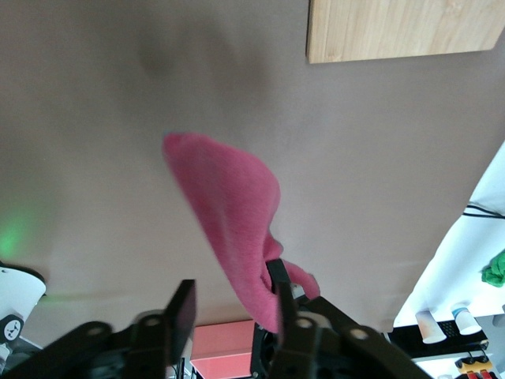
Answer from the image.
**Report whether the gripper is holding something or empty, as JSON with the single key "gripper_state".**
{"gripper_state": "holding something"}

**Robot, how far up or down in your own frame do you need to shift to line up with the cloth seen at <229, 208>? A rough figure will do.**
5cm up.

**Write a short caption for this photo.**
Robot gripper holding up a pink cloth

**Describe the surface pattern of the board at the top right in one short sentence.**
It has a light wood grain pattern.

